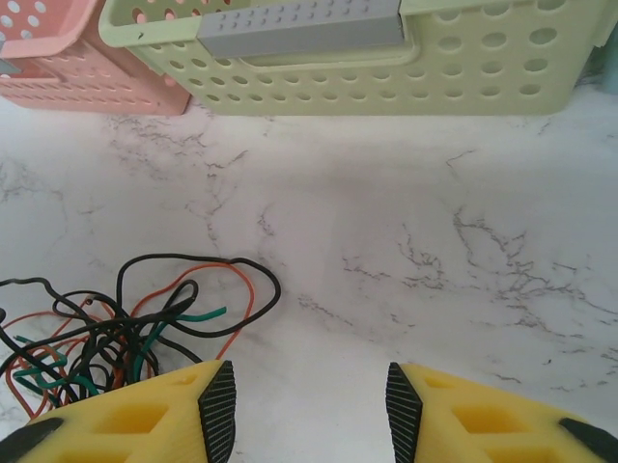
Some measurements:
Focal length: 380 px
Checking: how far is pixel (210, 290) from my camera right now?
approx. 211 mm
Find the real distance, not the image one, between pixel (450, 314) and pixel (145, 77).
approx. 208 mm
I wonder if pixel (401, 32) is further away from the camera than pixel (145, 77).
no
